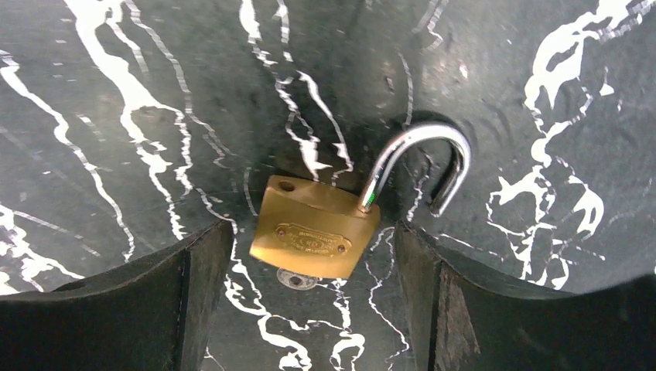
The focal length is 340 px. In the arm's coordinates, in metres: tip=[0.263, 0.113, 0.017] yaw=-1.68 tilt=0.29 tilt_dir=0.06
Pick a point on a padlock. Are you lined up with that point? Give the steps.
Padlock: pixel (317, 222)
Spot straight below the gripper: (310, 228)
Error right in the picture ≈ 0.003 m
Error up in the picture ≈ 0.009 m
Picture right, in the arm's axes = (cos(yaw), sin(yaw)) = (cos(-1.68), sin(-1.68)) = (-0.109, -0.994)
Picture up, in the arm's axes = (-sin(yaw), cos(yaw)) = (0.994, -0.109)
Move = error right × picture right + error up × picture up = 0.003 × (-0.109, -0.994) + 0.009 × (0.994, -0.109) = (0.009, -0.004) m
Target = tip + move = (0.263, 0.113) + (0.009, -0.004) = (0.272, 0.109) m
Length of the move = √(0.009² + (-0.004)²) = 0.010 m
Lined up (within 0.02 m)? 0.010 < 0.02, so yes
